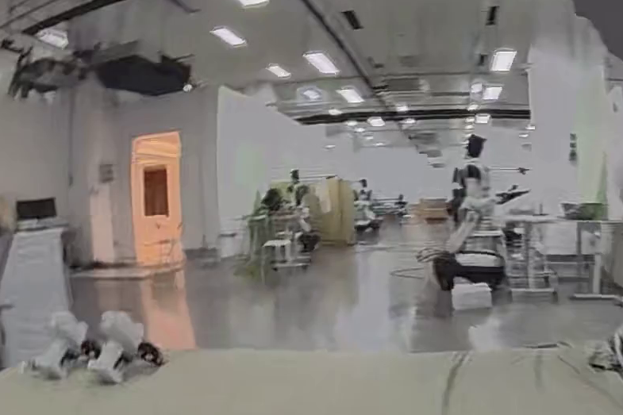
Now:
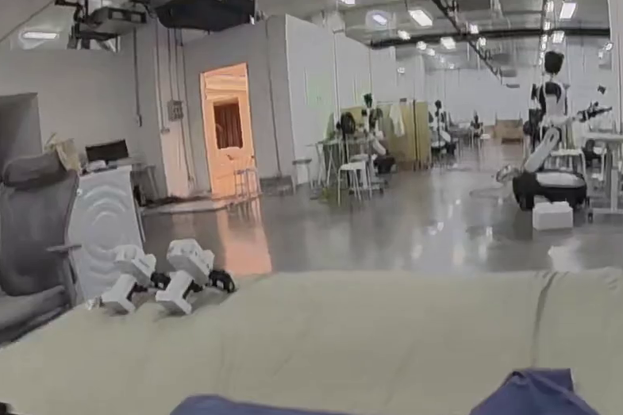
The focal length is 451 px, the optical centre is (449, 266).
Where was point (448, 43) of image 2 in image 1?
[376, 121]
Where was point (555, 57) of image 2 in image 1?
[476, 141]
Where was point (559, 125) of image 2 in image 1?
[479, 207]
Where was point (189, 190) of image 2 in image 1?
[114, 256]
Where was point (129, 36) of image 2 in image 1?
[67, 91]
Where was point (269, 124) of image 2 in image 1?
[197, 195]
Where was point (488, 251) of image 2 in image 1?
[410, 330]
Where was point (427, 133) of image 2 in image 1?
[352, 211]
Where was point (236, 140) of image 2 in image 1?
[162, 208]
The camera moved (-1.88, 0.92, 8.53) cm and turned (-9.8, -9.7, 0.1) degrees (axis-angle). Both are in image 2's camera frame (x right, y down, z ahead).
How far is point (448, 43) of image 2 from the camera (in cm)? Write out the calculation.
In image 1: (376, 121)
Lens distortion: too large to triangulate
Depth ≈ 688.6 cm
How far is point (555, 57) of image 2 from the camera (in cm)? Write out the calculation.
In image 1: (476, 141)
Lens distortion: too large to triangulate
Depth ≈ 395.0 cm
